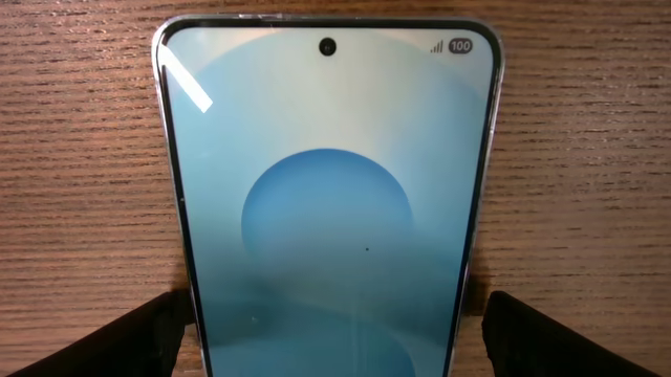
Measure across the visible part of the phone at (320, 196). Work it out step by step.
Real size: about 7.5 cm
Edges: (177, 194), (478, 200)
Size in pixels = sqrt((478 - 177)^2 + (200 - 194)^2) = 301 px
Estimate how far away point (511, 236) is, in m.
0.094
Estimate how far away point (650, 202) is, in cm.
9.2
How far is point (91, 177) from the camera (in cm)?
8.5
